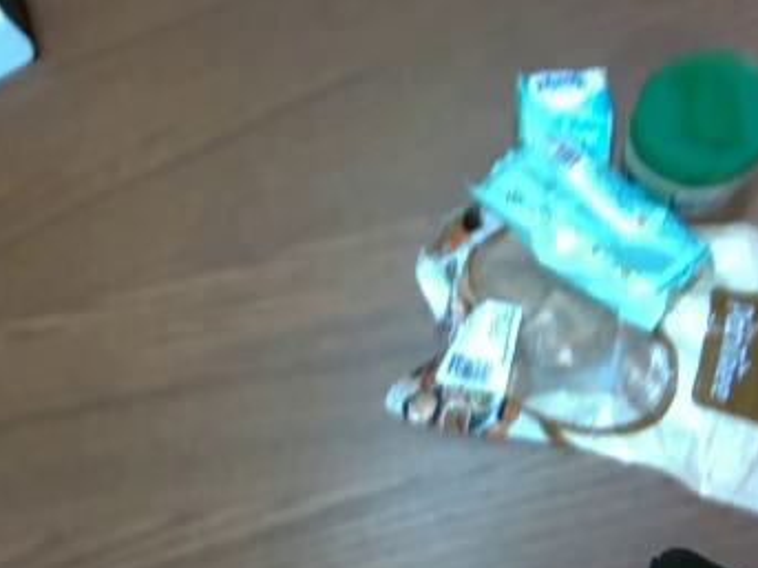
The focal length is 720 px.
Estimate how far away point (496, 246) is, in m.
0.404
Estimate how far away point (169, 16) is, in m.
0.567
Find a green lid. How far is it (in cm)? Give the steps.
Location: (703, 124)
Opposite edges: (706, 51), (706, 184)
Span in pixels = 184 - 51 = 133 px
Real span ≈ 6.8 cm
Distance = focal length * real span / span in pixels = 720 * 6.8 / 133 = 36.8 cm
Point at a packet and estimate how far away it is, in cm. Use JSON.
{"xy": [679, 398], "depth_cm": 37.8}
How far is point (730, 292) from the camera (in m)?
0.385
